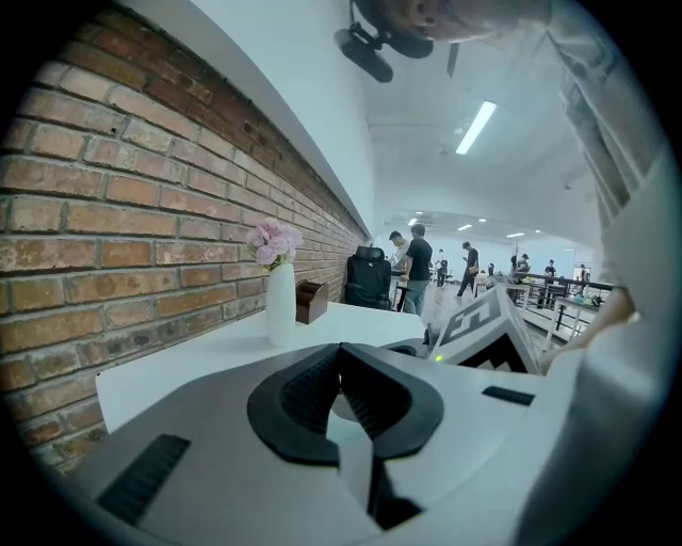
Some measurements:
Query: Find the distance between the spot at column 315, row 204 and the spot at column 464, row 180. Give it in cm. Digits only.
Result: 336.7
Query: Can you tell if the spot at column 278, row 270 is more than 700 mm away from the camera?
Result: no
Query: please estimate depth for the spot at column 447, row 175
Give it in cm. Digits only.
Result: 255.5
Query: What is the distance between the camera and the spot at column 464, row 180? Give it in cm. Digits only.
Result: 247.7
